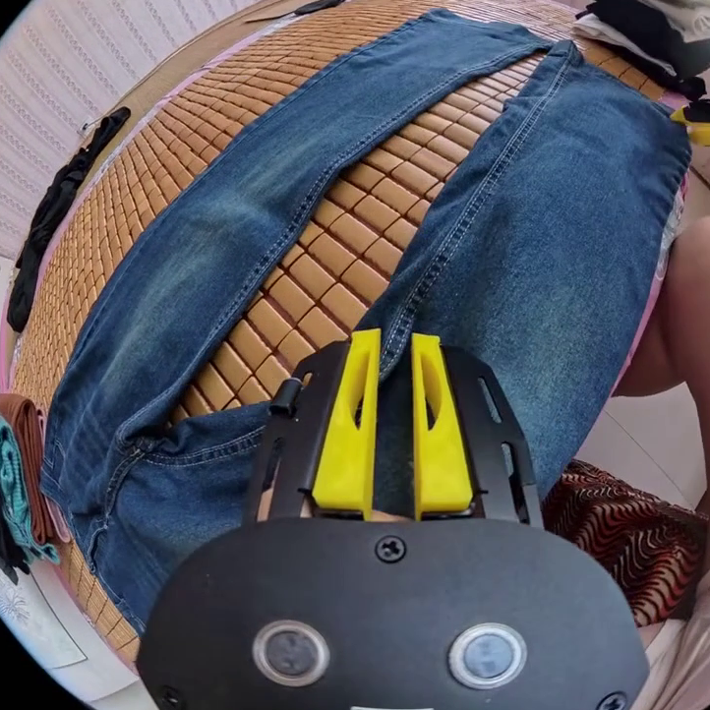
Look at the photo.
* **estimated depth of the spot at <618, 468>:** 54cm
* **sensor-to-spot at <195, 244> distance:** 26cm
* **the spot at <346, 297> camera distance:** 21cm
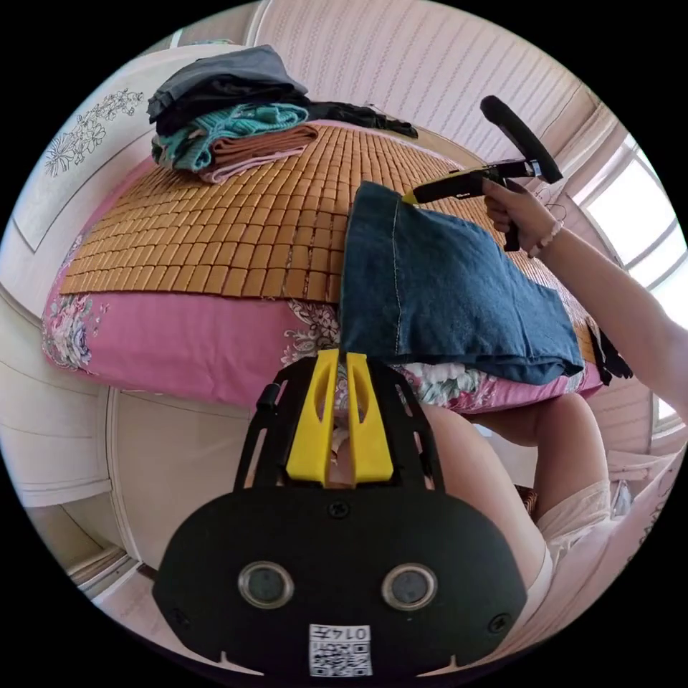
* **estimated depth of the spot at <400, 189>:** 38cm
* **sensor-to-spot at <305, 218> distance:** 27cm
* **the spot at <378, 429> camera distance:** 8cm
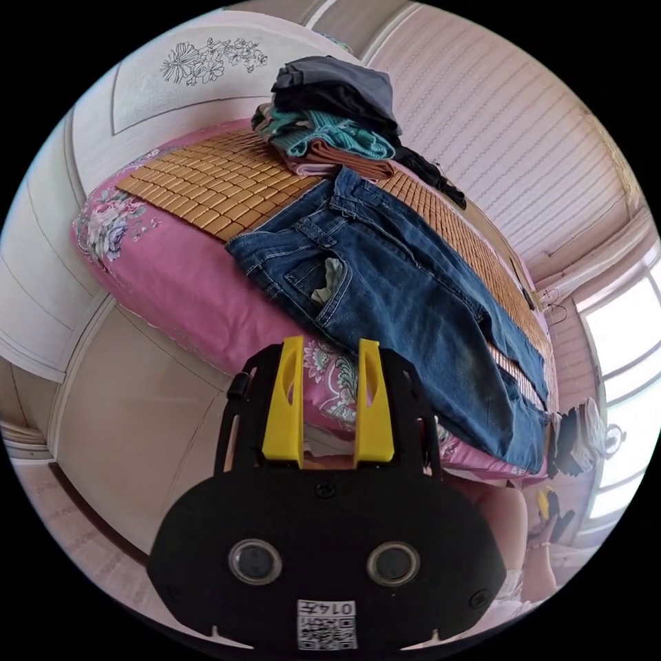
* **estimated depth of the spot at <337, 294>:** 23cm
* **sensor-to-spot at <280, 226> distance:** 26cm
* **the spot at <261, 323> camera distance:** 22cm
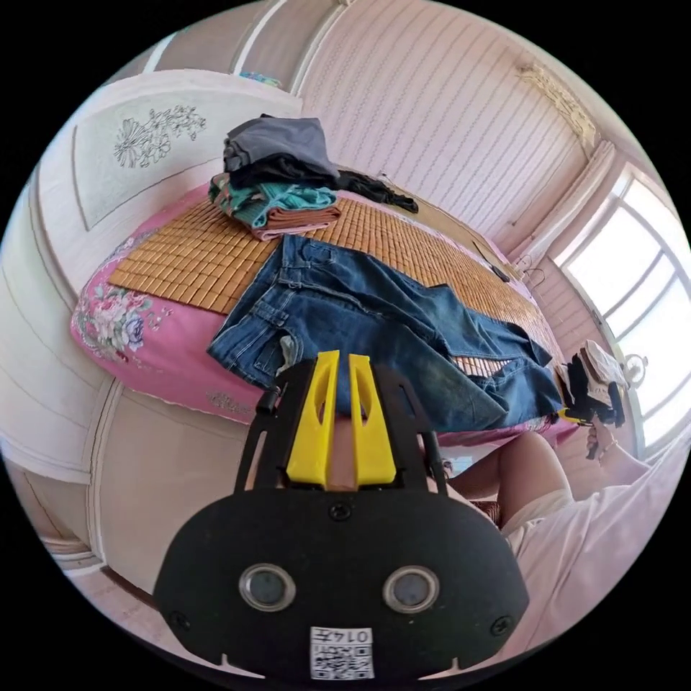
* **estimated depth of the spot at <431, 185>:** 152cm
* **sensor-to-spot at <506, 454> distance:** 50cm
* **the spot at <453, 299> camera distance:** 58cm
